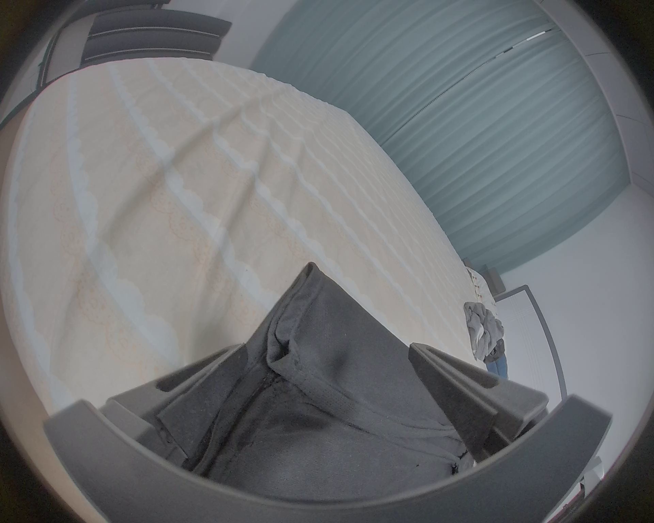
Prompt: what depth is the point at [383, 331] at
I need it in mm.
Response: The depth is 184 millimetres.

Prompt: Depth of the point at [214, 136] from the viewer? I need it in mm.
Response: 152 millimetres from the camera.

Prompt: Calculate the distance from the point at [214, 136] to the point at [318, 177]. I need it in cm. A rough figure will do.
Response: It comes to 15 centimetres.

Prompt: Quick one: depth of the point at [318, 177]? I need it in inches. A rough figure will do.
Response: It's about 10 inches away.

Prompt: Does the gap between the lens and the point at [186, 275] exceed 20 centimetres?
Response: No.

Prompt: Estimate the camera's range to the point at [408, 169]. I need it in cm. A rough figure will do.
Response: Somewhere near 129 centimetres.

